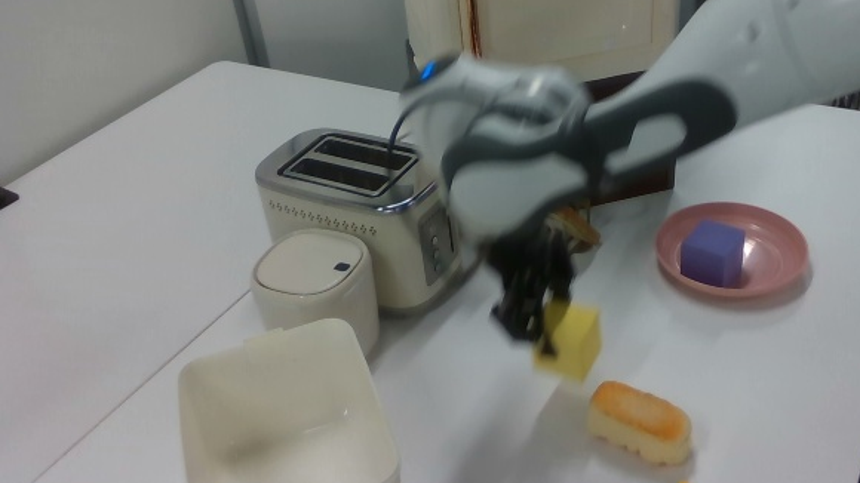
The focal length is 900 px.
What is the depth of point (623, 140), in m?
0.67
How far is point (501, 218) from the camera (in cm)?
73.8
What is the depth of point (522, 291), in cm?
93.1
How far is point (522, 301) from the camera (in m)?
0.93
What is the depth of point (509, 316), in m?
0.91
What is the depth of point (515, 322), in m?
0.92
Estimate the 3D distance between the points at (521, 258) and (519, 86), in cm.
19.6
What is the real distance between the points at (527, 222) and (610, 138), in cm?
11.3
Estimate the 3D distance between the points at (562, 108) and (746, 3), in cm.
19.3
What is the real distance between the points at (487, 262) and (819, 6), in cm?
43.4
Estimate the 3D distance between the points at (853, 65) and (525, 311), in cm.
45.8
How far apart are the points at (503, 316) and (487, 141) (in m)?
0.25
